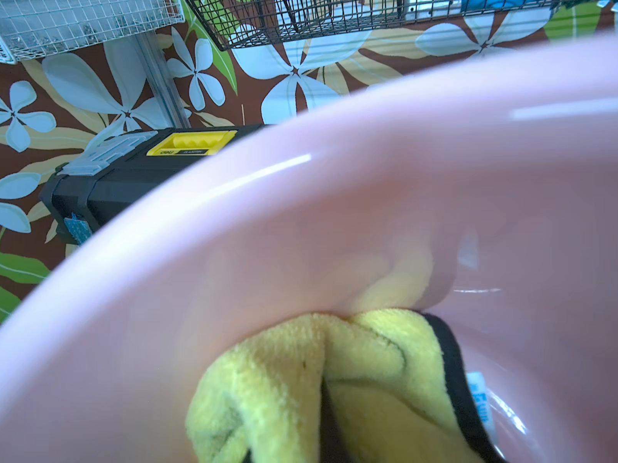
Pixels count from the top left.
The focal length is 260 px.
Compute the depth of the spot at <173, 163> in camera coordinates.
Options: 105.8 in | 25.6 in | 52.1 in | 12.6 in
12.6 in
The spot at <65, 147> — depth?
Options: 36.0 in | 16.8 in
16.8 in
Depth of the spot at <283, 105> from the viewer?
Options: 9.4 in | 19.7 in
19.7 in
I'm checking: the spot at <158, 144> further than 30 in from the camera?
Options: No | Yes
No
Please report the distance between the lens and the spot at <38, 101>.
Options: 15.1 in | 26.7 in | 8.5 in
15.1 in
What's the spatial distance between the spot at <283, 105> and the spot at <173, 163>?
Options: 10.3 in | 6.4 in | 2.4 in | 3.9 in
10.3 in
